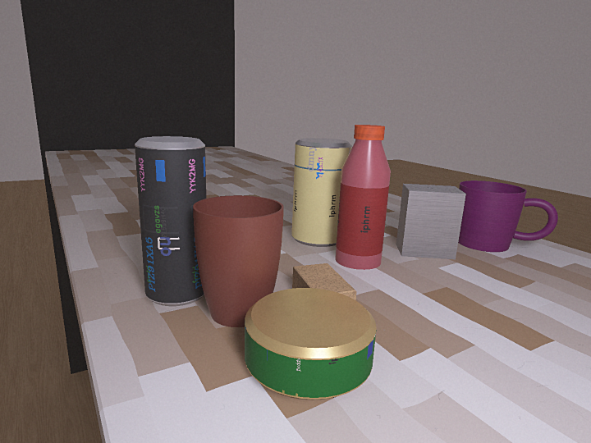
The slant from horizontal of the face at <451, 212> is 90°.
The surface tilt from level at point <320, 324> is 0°.
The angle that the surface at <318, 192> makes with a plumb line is 0°.
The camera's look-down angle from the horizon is 17°.
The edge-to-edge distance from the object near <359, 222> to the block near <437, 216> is 3.1 cm.
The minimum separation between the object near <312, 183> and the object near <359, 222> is 2.2 cm.
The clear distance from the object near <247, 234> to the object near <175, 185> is 0.5 cm.
